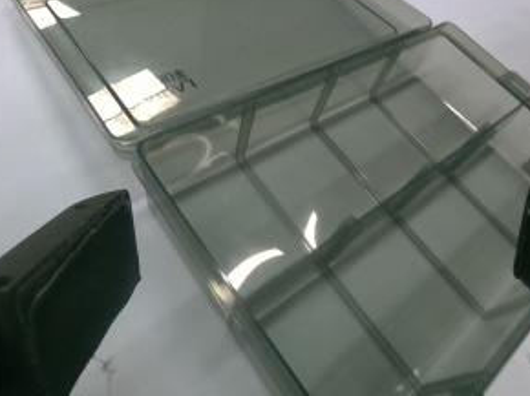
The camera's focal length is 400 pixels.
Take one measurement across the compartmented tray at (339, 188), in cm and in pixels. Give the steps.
True size ≈ 13.4 cm
Opposite edges: (321, 67), (500, 365)
Size in the image = √((500 − 321)² + (365 − 67)²) = 348 px
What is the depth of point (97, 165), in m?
0.17
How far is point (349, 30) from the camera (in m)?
0.27
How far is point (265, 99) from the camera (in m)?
0.17
